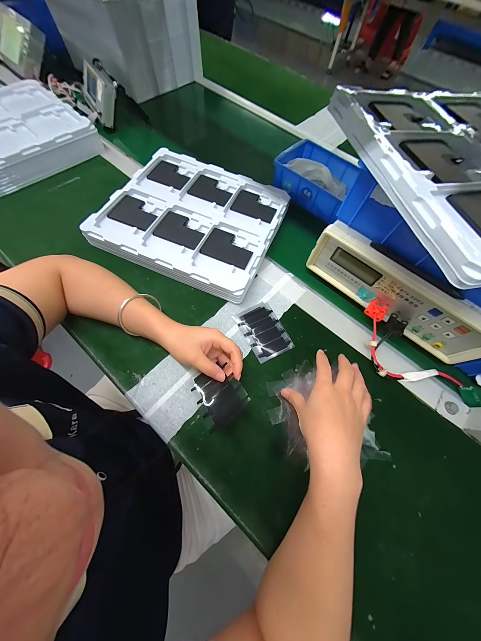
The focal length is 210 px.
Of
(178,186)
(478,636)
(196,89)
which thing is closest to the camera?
(478,636)

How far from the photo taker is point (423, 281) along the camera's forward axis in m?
0.296

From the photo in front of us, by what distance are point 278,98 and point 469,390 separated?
4.474 feet

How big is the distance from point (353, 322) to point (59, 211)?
0.628m

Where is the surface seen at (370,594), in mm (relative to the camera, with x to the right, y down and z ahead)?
(147, 309, 236)

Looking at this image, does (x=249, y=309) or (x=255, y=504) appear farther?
(x=249, y=309)

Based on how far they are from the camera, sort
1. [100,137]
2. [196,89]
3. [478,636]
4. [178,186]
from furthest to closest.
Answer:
[196,89] → [100,137] → [178,186] → [478,636]

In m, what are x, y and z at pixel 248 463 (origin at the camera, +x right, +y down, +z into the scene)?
(0.011, 0.192, 0.280)

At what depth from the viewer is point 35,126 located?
1.559 ft

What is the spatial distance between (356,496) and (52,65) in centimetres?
117.2

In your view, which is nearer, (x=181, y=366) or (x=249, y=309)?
(x=181, y=366)

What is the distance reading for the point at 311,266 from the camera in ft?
1.302

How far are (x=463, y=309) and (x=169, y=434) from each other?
1.416 ft

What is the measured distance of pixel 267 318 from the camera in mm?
368

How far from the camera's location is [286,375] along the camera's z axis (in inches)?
13.02

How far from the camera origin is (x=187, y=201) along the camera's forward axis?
43.0 centimetres

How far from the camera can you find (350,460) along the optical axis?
20.5 cm

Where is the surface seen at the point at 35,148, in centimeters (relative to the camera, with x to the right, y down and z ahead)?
(-42.1, -35.5, 43.1)

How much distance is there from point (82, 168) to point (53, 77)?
1.014 feet

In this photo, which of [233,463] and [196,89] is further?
[196,89]

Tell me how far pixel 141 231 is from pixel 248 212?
21.2 centimetres

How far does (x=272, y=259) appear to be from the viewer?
0.428 meters

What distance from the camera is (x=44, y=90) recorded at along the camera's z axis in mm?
516
